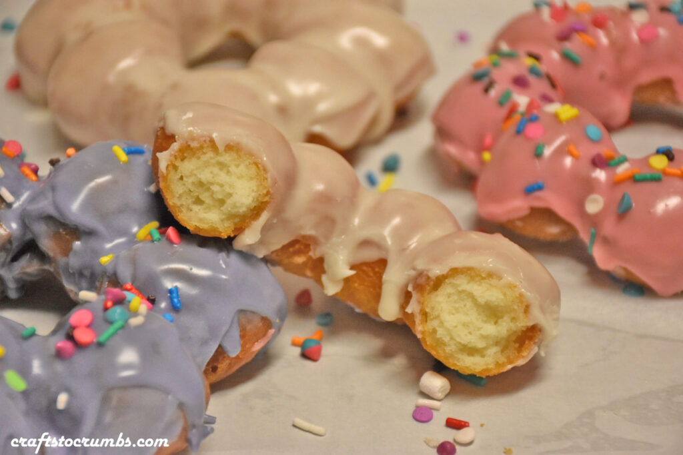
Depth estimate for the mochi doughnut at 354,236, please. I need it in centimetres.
About 22.1 centimetres

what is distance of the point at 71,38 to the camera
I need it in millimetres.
About 272 millimetres

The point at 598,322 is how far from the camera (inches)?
About 9.1 inches

